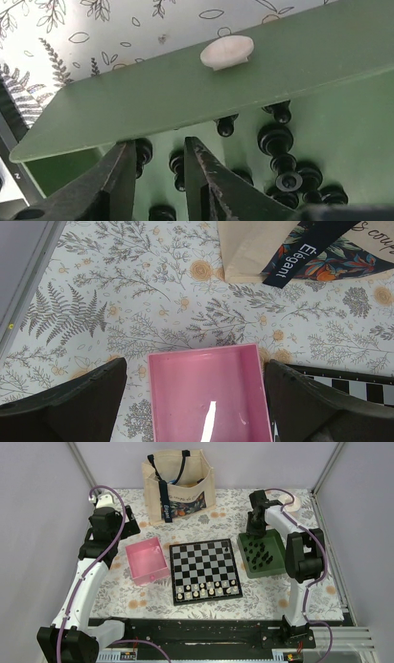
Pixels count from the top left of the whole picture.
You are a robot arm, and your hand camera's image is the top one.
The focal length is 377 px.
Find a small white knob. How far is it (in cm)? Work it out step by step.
Location: (225, 53)
Endpoints: (200, 60), (253, 43)
Apparent span = √((253 − 200)² + (60 − 43)²) = 56 px
Actual span ≈ 2.2 cm
Distance from the camera = focal length × actual span / apparent span = 377 × 2.2 / 56 = 14.8 cm
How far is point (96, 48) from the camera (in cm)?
19.1
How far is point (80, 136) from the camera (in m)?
0.146
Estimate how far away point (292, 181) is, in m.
0.206
